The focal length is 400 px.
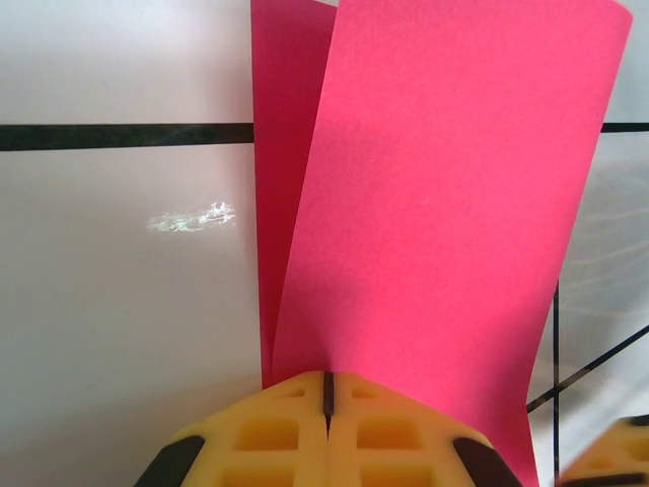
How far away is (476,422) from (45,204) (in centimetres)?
13.2

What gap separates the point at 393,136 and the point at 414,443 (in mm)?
69

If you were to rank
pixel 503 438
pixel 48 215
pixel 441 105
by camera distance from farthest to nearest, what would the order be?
1. pixel 503 438
2. pixel 441 105
3. pixel 48 215

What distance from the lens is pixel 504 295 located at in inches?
5.21

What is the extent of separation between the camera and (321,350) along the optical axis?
0.10 metres

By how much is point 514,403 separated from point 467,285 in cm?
5.4

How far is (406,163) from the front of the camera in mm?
103

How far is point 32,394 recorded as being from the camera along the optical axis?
0.07m

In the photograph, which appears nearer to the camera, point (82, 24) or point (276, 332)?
point (82, 24)

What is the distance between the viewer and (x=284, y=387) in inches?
3.21

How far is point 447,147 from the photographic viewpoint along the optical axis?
0.11 metres

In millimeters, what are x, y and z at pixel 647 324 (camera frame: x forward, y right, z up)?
(203, 166, -40)

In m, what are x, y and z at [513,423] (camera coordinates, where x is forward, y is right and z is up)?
(0.141, 0.068, -0.063)

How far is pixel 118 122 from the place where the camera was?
6.9cm

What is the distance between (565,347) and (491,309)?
0.184 ft

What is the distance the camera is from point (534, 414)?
0.15 m

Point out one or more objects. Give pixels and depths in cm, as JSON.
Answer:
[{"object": "pale scuff", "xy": [193, 219], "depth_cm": 7.7}]
